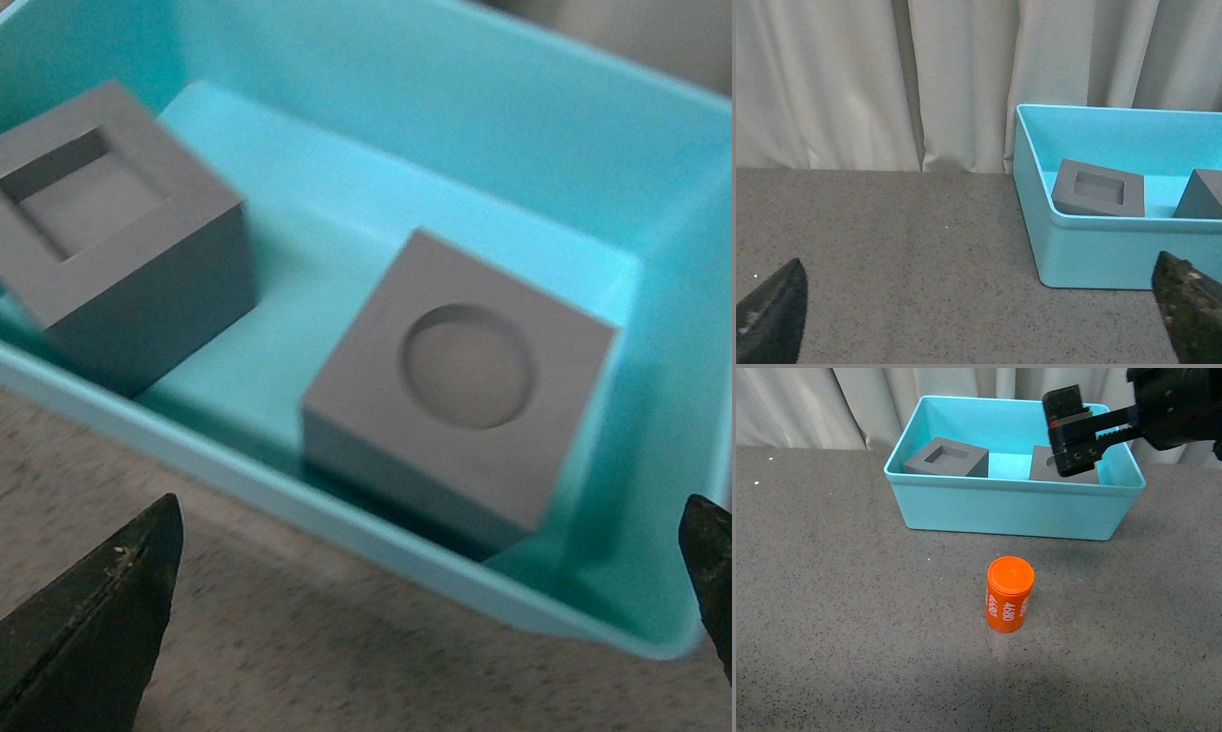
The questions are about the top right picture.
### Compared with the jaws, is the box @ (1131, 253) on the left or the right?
right

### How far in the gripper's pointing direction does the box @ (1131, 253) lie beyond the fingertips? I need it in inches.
9.8

